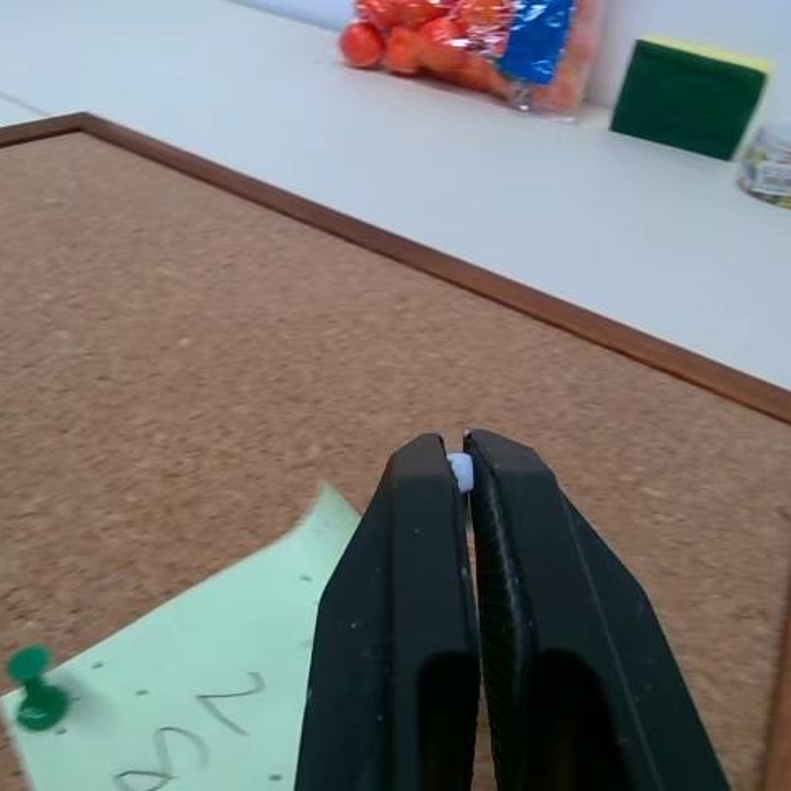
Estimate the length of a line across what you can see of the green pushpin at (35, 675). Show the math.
True span ≈ 1.4 cm
Edges: (29, 646), (46, 728)
Span in the image = √((46 − 29)² + (728 − 646)²) = 84 px
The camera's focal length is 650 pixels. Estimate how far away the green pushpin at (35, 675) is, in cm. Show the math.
Distance = focal length × true span ÷ span in the image = 650 × 1.4 ÷ 84 = 10.8 cm
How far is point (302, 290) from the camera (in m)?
0.232
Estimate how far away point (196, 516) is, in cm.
14.7
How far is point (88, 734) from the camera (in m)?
0.108
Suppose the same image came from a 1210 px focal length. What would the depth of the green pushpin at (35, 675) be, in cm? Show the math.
Distance = focal length × true span ÷ span in the image = 1210 × 1.4 ÷ 84 = 20.2 cm
